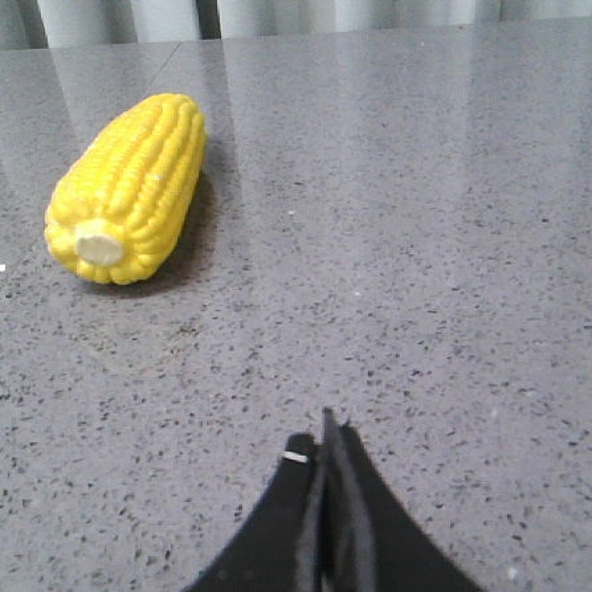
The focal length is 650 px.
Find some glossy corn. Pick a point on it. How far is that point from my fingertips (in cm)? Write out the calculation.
Where the fingertips would meet: at (330, 481), depth ≈ 11.7 cm
Glossy corn: at (130, 186), depth ≈ 25.0 cm
Forward = object depth - fingertip depth = 25.0 - 11.7 = 13.3 cm
Right of the fingertips ≈ -7.3 cm
Down from the fingertips ≈ -7.6 cm
Total distance = √(forward² + right² + down²) = √(13.3² + (-7.3)² + (-7.6)²) = 17.0 cm
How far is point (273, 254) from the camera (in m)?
0.29
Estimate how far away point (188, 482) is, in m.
0.18
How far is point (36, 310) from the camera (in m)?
0.26
